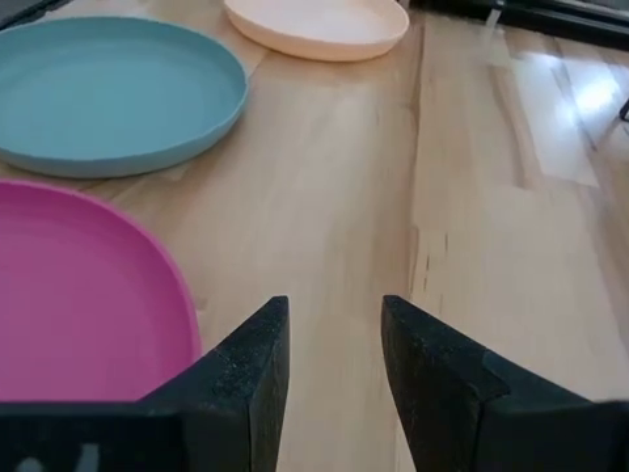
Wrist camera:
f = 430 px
1. How far do you reckon the spot at <236, 429> is from the magenta plate seen at <15, 289>? Answer in millimetres. Digits only.
168
2. Tell me the distance from the camera to the spot at <514, 281>. Answer in millimetres. Digits only.
229
3. Estimate how far from the lens the magenta plate seen at <15, 289> is. Answer in millimetres. Digits only.
174
4. Is distance camera to the spot at <84, 177> smaller than 360 millimetres?
yes
5. What distance separates the spot at <615, 255> from the camera? Answer in millimetres. Digits only.
257
6. how far is it the spot at <514, 281> to the spot at <84, 177>
Answer in millimetres. Digits only.
237
7. Give an estimate of the distance between the spot at <615, 255> and the spot at <63, 333>. Answer in millimetres. Digits only.
295
